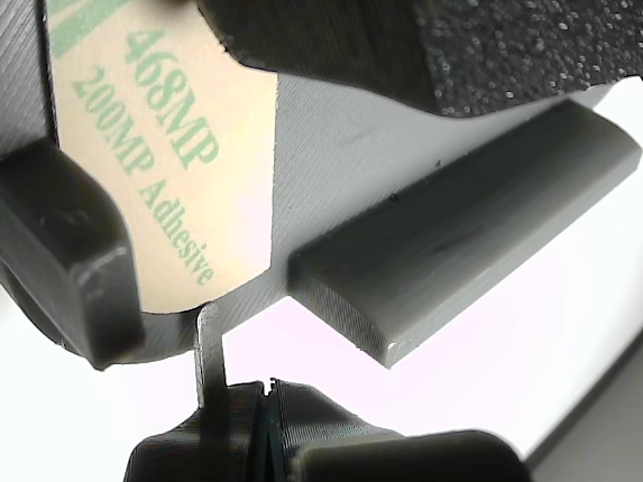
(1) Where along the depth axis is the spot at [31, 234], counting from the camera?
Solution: 0.063 m or so.
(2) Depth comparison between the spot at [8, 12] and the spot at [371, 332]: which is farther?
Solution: Farther: the spot at [371, 332]
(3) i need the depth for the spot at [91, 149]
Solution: 0.079 m.
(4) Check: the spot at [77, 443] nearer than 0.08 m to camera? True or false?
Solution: False.
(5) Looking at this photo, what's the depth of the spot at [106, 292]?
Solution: 0.063 m or so.
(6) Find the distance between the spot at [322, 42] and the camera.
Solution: Looks like 0.063 m.
